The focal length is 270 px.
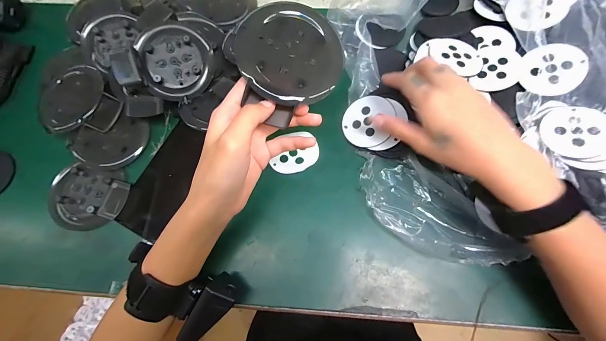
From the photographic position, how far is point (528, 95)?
0.962ft

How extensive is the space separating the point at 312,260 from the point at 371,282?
0.219 ft

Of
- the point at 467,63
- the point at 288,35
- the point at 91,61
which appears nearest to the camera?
the point at 288,35

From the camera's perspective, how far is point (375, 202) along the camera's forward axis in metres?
0.29

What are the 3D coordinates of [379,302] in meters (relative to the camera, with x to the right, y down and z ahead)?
(0.080, 0.137, 0.282)

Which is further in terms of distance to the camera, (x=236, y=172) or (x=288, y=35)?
(x=288, y=35)

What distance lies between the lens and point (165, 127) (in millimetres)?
346

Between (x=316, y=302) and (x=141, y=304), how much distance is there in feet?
0.54

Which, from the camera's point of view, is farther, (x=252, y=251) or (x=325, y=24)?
(x=252, y=251)

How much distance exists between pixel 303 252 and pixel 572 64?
0.36 metres

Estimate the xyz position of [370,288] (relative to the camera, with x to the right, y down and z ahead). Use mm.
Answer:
(72, 126, 287)

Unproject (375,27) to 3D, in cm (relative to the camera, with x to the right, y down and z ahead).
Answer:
(9.9, -19.5, 36.8)

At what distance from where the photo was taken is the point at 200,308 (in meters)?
0.25

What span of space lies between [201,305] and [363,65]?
12.75 inches

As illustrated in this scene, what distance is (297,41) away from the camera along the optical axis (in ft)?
0.75

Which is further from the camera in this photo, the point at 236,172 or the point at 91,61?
the point at 91,61

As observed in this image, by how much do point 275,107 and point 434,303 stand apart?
0.828 feet

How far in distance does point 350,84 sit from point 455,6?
0.20 metres

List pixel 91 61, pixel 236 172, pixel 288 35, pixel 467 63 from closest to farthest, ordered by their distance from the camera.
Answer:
pixel 236 172 < pixel 288 35 < pixel 467 63 < pixel 91 61

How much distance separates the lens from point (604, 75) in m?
0.28

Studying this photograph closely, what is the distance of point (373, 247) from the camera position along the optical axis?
30.1cm

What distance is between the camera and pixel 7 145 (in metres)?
0.36

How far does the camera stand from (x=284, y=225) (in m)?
0.31
